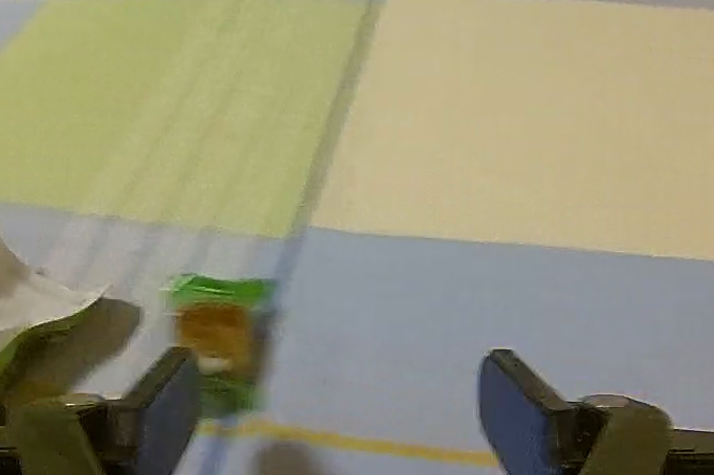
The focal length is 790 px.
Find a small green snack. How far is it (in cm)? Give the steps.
Location: (214, 315)
Edge pixels: (176, 340), (260, 346)
Apparent size = sqrt((260 - 176)**2 + (346 - 340)**2) = 84 px
Real size ~ 2.3 cm
Distance from the camera = focal length * real size / apparent size = 790 * 2.3 / 84 = 21.6 cm
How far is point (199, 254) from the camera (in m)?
0.242
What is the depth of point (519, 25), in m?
0.315
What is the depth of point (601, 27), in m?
0.306
